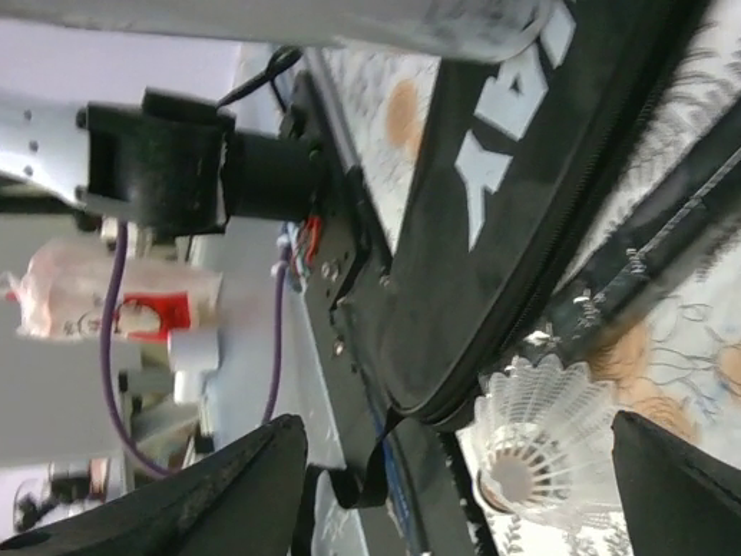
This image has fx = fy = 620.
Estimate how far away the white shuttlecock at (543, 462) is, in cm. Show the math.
Physical size ≈ 6.6 cm
Edge pixels: (542, 360), (545, 523)
Size in pixels = √((545 − 542)² + (523 − 360)²) = 163 px
Depth = focal length × physical size ÷ size in pixels = 620 × 6.6 ÷ 163 = 25.1 cm
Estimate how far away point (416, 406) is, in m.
0.30
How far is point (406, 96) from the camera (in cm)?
37.0
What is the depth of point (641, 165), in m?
0.22
